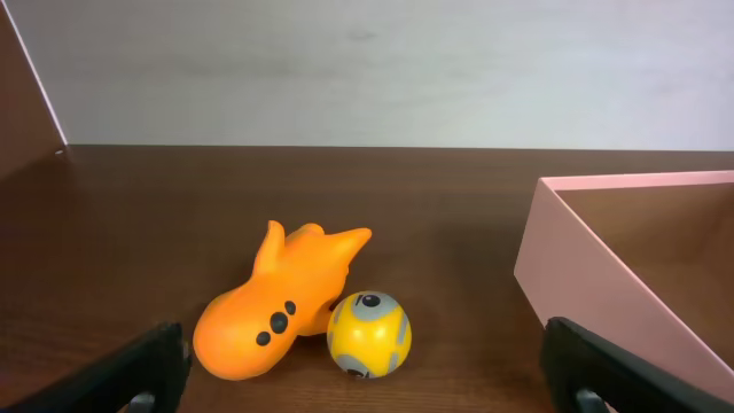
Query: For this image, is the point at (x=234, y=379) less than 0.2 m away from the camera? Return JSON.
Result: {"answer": false}
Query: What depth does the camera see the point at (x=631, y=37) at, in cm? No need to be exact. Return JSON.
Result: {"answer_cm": 52}
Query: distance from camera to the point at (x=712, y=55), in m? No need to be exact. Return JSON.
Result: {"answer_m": 0.52}
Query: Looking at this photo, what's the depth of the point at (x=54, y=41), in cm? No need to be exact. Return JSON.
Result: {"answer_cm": 56}
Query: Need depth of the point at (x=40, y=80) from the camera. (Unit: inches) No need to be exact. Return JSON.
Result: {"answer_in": 23}
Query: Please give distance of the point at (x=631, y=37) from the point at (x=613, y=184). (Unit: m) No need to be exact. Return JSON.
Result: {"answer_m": 0.36}
